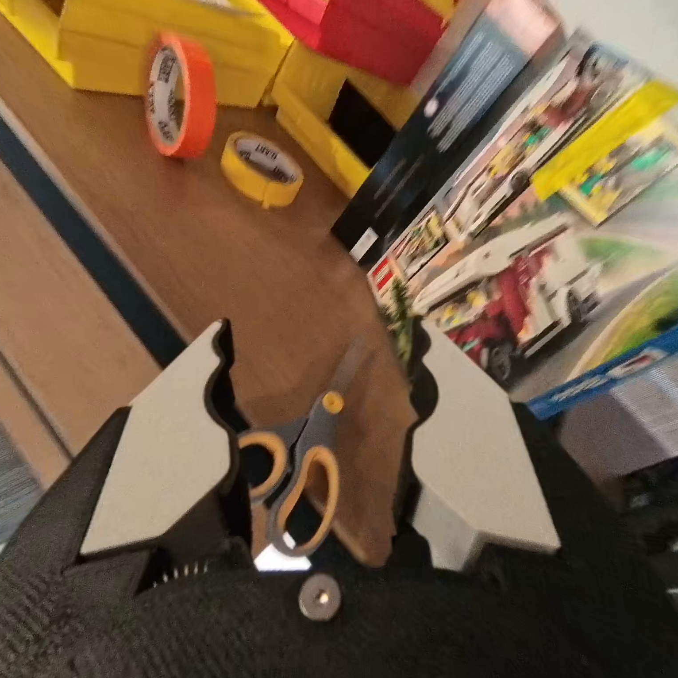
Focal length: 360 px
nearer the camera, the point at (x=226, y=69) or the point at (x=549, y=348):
The point at (x=549, y=348).
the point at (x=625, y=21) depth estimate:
519 mm.
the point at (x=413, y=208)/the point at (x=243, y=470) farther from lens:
The point at (x=413, y=208).
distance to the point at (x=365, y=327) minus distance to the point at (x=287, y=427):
132 mm.
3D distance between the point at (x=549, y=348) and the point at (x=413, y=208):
203 mm.
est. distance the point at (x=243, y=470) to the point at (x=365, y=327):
190 mm.
